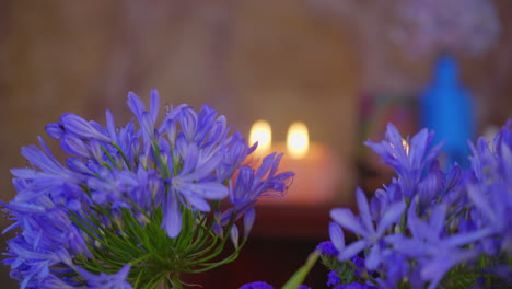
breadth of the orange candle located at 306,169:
4.0 in
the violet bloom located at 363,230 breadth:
1.6 in
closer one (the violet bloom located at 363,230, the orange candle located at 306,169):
The violet bloom
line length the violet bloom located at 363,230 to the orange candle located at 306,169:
24.8 in
